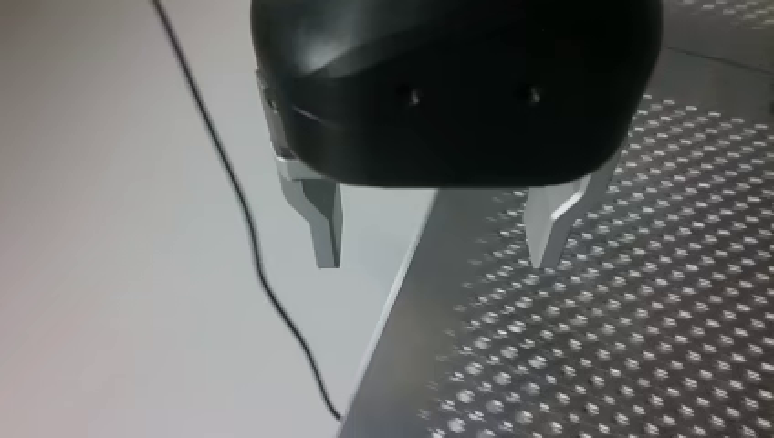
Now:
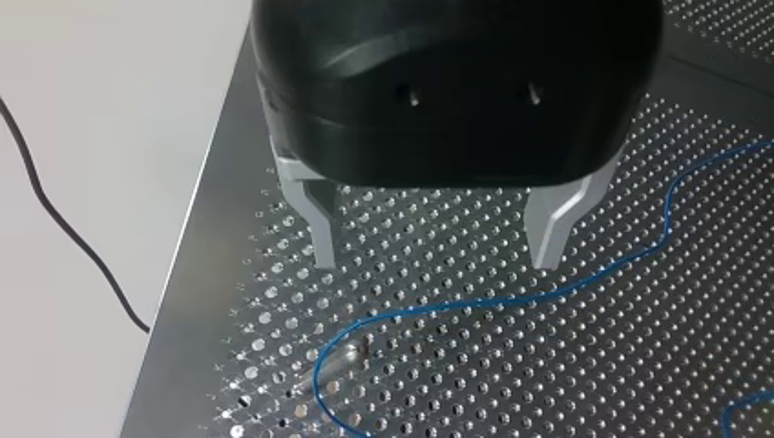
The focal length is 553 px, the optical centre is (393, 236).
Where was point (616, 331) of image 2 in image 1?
out of view
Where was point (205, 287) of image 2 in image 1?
[406, 356]
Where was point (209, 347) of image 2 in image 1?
[405, 421]
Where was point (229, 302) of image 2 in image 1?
[429, 377]
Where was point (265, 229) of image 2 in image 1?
[472, 300]
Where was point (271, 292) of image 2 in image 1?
[473, 369]
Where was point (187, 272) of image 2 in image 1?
[390, 338]
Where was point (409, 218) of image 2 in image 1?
[640, 300]
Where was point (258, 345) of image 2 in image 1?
[455, 425]
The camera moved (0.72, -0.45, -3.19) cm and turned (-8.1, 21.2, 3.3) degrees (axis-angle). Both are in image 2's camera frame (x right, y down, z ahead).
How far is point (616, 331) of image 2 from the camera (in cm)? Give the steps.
In image 1: out of view, so can't triangulate
Estimated depth ≈ 50.2 cm
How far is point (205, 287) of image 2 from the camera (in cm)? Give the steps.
In image 1: (406, 356)
Lens distortion: small
Corrected for the turn = (406, 356) rotated by (8.1, -21.2, -3.3) degrees = (200, 285)
Shift in x = 200 − 205 = -5 px, too small to triangulate
Estimated depth ≈ 40.7 cm
